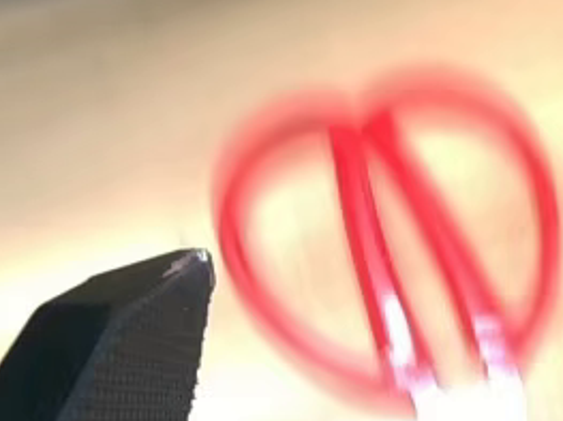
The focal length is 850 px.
Along the viewing direction, how far away is the red-handled scissors near (397, 259)?
Answer: 0.221 meters
Does the point at (501, 186) sit beyond the 0.1 meters mark from the camera?
Answer: Yep
Judge whether the point at (298, 154) lies more than 0.1 meters away from the camera.
Answer: Yep
How far away does the point at (238, 340) sit from the point where this was shot?
Answer: 0.213 meters
Determine whether the point at (35, 161) is positioned at a distance of less than 0.4 meters from the camera.
Answer: Yep
What depth would a depth sensor at the camera report for the point at (110, 195)?
Answer: 0.233 meters
Checking: how far is the point at (245, 186) from my camera right now?
Answer: 0.232 meters
I need the actual distance from the red-handled scissors near (397, 259) to the point at (110, 195), not the on-screen one.
Answer: 0.077 meters
